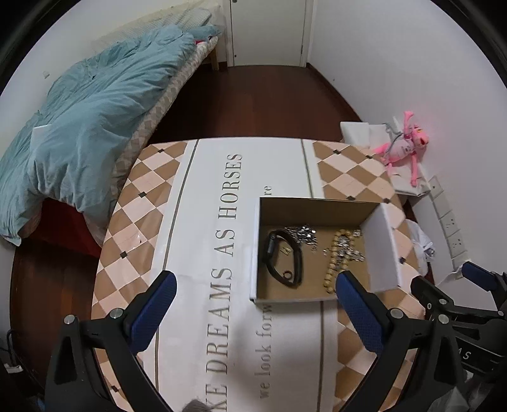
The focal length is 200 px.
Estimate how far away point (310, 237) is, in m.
0.279
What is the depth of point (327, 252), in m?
0.270
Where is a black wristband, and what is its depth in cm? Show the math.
Pixel: (273, 238)
Edge pixels: (282, 229), (282, 283)
Apparent size = 283 - 229 = 54 px
True size ~ 7.3 cm
Depth = focal length * true size / apparent size = 200 * 7.3 / 54 = 27.0 cm
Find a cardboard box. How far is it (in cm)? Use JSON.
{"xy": [379, 273], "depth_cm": 22.3}
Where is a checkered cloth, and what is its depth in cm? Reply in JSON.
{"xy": [352, 173], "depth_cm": 34.8}
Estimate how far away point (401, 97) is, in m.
0.634
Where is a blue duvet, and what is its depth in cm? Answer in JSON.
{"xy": [132, 76], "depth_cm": 41.8}
